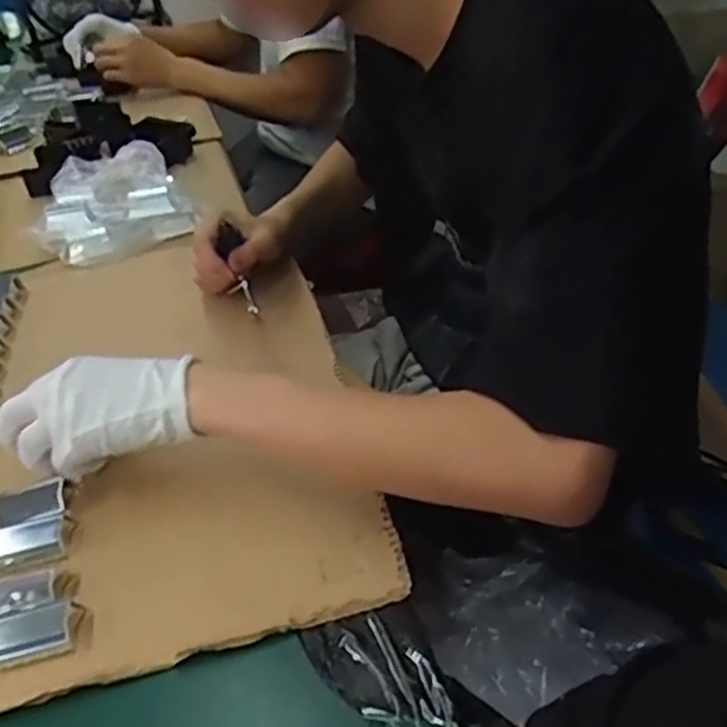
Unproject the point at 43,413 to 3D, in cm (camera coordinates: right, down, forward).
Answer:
(-21.4, 3.4, 51.5)

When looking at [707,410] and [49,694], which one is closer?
[49,694]

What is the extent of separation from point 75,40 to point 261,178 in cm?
43.6

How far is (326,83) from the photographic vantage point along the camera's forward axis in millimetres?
1199

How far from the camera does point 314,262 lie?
162.3 cm

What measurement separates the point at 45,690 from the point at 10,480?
0.646 ft

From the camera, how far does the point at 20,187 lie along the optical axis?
3.539 feet

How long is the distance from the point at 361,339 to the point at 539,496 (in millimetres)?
484

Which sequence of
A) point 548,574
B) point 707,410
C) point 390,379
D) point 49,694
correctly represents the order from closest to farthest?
1. point 49,694
2. point 548,574
3. point 390,379
4. point 707,410

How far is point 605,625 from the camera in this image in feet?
2.367

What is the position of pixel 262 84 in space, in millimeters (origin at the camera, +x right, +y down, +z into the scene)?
(-169, -466, 1285)

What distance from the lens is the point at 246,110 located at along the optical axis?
1353 millimetres

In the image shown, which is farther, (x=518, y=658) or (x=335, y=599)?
(x=518, y=658)

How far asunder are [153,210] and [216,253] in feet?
0.741

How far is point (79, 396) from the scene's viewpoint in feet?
1.698

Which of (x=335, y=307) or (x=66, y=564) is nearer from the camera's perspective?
(x=66, y=564)

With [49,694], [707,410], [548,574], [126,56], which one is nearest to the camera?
[49,694]

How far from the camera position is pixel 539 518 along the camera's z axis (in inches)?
18.02

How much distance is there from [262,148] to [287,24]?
36.64 inches

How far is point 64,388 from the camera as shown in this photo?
519 millimetres

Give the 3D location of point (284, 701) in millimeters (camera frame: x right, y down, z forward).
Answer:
(-46, 196, 446)

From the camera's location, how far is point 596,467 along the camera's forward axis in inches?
17.18

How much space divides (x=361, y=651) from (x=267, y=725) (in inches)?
2.67
